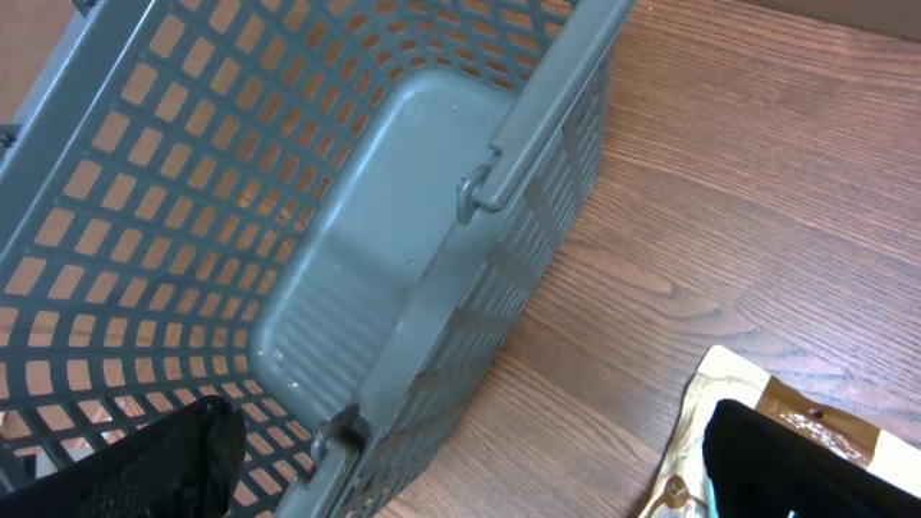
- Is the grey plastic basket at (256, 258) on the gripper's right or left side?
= left
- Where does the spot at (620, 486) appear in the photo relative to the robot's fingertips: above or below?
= below
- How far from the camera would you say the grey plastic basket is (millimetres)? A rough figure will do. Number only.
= 443
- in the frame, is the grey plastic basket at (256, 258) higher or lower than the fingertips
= higher
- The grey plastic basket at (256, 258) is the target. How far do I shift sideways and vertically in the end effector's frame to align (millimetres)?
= left by 195, then down by 121
